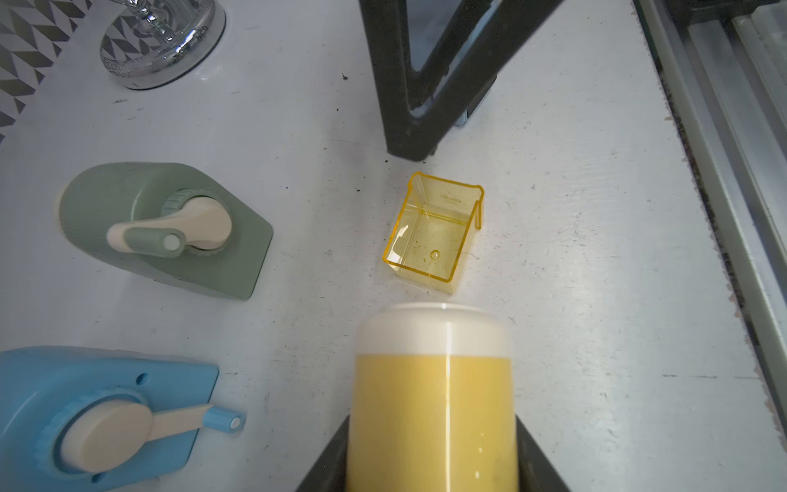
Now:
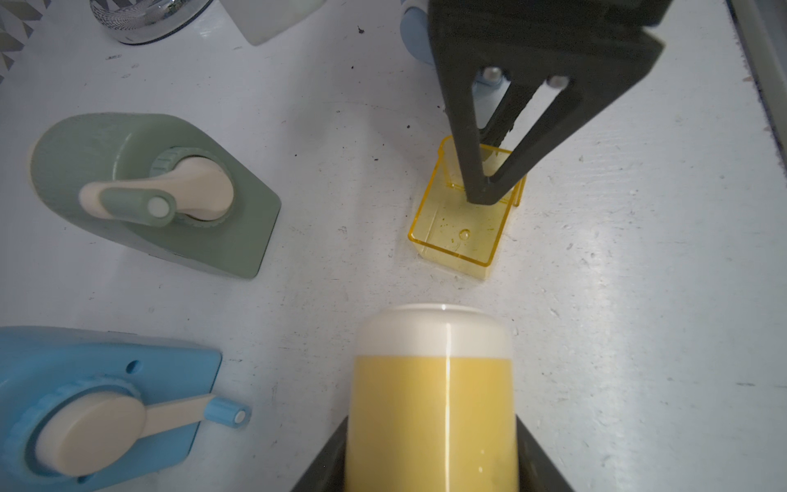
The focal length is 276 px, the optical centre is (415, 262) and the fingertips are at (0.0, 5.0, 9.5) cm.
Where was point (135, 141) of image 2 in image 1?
[150, 186]
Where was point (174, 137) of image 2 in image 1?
[183, 181]
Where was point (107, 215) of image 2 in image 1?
[129, 250]
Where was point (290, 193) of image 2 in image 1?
[281, 222]
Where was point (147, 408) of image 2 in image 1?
[154, 414]
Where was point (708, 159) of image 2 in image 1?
[637, 185]
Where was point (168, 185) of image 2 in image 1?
[178, 223]
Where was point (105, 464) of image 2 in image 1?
[119, 462]
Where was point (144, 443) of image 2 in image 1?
[150, 447]
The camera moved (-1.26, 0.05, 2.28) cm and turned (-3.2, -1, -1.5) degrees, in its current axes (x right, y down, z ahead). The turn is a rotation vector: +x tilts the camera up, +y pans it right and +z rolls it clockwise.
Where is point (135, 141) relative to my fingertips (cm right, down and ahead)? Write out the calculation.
Same point in image 1: (150, 186)
Lens distortion: small
With the camera's turn undone = (150, 186) rotated by (3.2, 1, 1.5) degrees = (157, 164)
Shift in y = 164 - 141 = 23 px
Pixels from centre = 164 - 262 = -98 px
Depth = (focal length × move down - pixels from centre × move ahead) / shift = (276 × 0.05 - (-98) × 2.28) / 23 = (13.8 - (-223.44)) / 23 = 237.24 / 23 = 10.3 cm
Right of the camera ≈ -10.5 cm
Down from the camera ≈ -4.3 cm
From the fingertips = (right, down, depth) - fingertips = (-10.5, -4.3, 10.3) - (0.0, 5.0, 9.5) = (-10.5, -9.3, 0.8) cm
Would the fingertips close on that exact spot? no
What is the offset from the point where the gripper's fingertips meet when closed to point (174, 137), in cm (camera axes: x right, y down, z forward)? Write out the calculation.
Same point in image 1: (183, 181)
Lens distortion: small
With the camera's turn undone = (183, 181) rotated by (3.2, 1, 1.5) degrees = (189, 159)
Shift in y = 159 - 137 = 22 px
Pixels from centre = 159 - 262 = -103 px
Depth = (focal length × move down - pixels from centre × move ahead) / shift = (276 × 0.05 - (-103) × 2.28) / 22 = (13.8 - (-234.84)) / 22 = 248.64 / 22 = 11.3 cm
Right of the camera ≈ -9.9 cm
Down from the camera ≈ -4.8 cm
From the fingertips = (right, down, depth) - fingertips = (-9.9, -4.8, 11.3) - (0.0, 5.0, 9.5) = (-9.9, -9.8, 1.8) cm
Would the fingertips close on that exact spot? no
